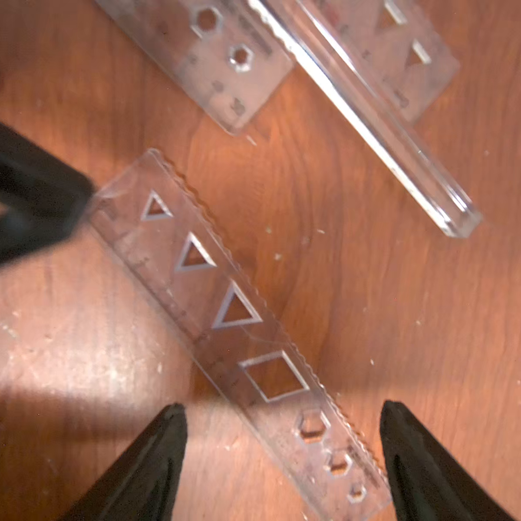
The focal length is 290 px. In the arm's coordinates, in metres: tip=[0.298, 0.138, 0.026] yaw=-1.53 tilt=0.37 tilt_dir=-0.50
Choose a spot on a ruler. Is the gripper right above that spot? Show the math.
Ruler: at (150, 223)
Going straight down, the gripper lands at: (281, 391)
Offset right in the image ≈ -0.043 m
Offset up in the image ≈ 0.060 m
Image right, in the arm's axes = (cos(yaw), sin(yaw)) = (cos(-1.53), sin(-1.53)) = (0.041, -0.999)
Image up, in the arm's axes = (-sin(yaw), cos(yaw)) = (0.999, 0.041)
Move = offset right × image right + offset up × image up = -0.043 × (0.041, -0.999) + 0.060 × (0.999, 0.041) = (0.058, 0.045) m
Target = tip + move = (0.298, 0.138) + (0.058, 0.045) = (0.356, 0.183) m
Distance to move = √(0.058² + 0.045²) = 0.073 m
Lined up (within 0.02 m)? 0.073 ≥ 0.02, so no
